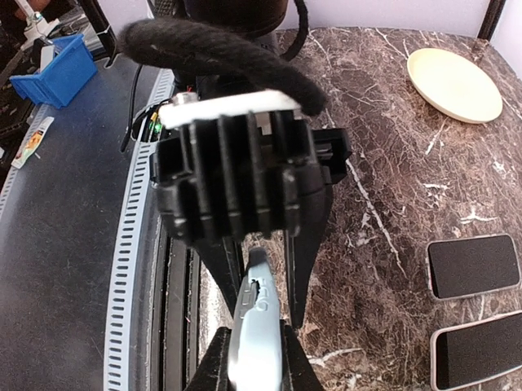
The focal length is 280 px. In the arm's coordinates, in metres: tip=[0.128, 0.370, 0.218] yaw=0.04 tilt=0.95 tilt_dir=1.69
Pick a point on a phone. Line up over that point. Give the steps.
Phone: pixel (471, 266)
Going straight down, the gripper lands at: (254, 338)
Offset right in the image ≈ 0.244 m
Offset up in the image ≈ 0.049 m
Image right, in the arm's axes = (cos(yaw), sin(yaw)) = (cos(0.04), sin(0.04)) = (0.999, 0.040)
Image up, in the arm's axes = (-sin(yaw), cos(yaw)) = (-0.040, 0.999)
Move = offset right × image right + offset up × image up = 0.244 × (0.999, 0.040) + 0.049 × (-0.040, 0.999) = (0.242, 0.059) m
Goal = tip + move = (0.128, 0.370) + (0.242, 0.059) = (0.370, 0.429) m
Length of the move = √(0.242² + 0.059²) = 0.249 m
Lined up before moving (within 0.02 m)? 0.249 ≥ 0.02, so no
